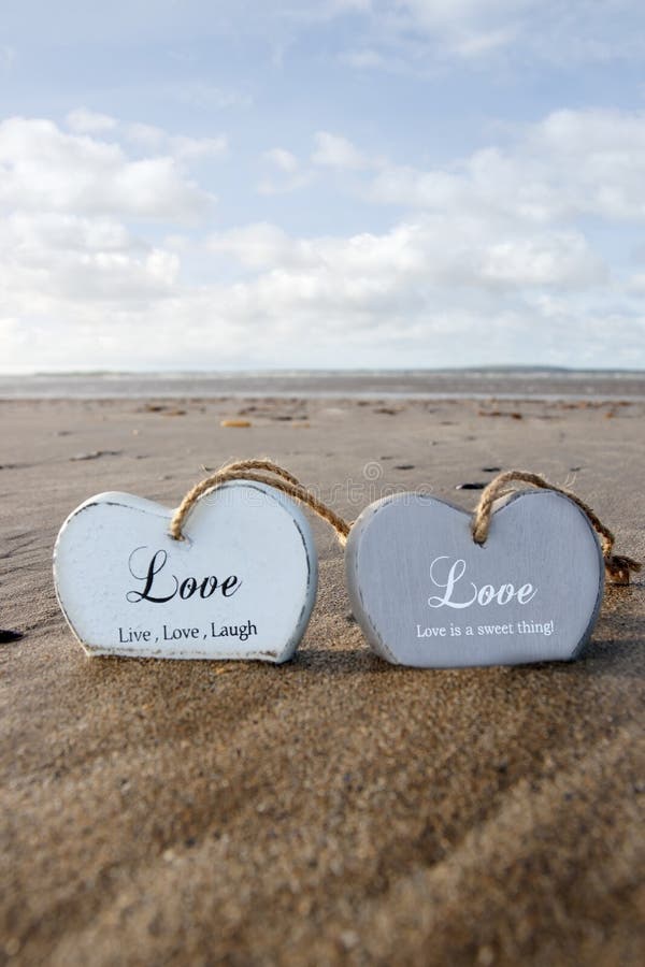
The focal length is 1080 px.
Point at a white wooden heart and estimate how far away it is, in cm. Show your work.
Position in the image: (189, 575)
Edge pixels: (54, 577), (316, 575)
Apparent size = sqrt((316 - 54)^2 + (577 - 575)^2) = 262 px
True size: about 10.0 cm
Depth = focal length * true size / apparent size = 1080 * 10.0 / 262 = 41.2 cm
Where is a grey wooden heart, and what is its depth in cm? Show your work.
Position in the image: (474, 580)
Edge pixels: (347, 580), (603, 582)
Apparent size = sqrt((603 - 347)^2 + (582 - 580)^2) = 256 px
True size: about 9.5 cm
Depth = focal length * true size / apparent size = 1080 * 9.5 / 256 = 40.1 cm
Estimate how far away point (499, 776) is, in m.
0.322
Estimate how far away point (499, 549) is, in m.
0.403
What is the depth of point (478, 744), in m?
0.338
